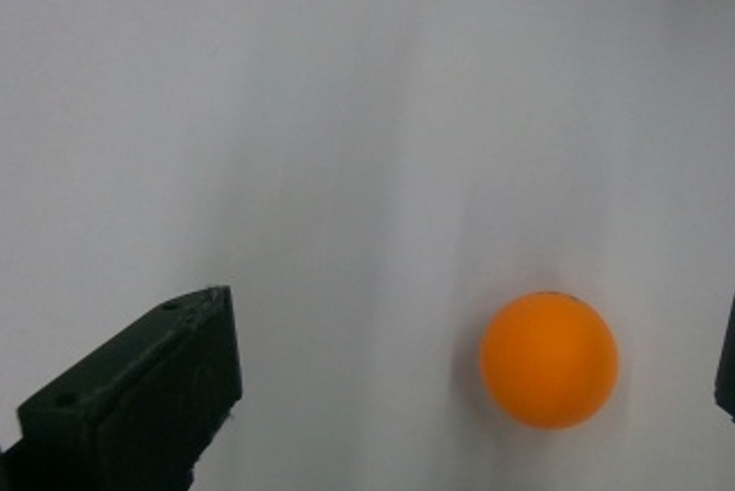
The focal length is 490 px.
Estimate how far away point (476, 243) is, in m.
0.179
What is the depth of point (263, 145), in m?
0.198
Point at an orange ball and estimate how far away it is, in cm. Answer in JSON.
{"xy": [548, 349], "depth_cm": 13.3}
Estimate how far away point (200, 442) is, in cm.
7.4
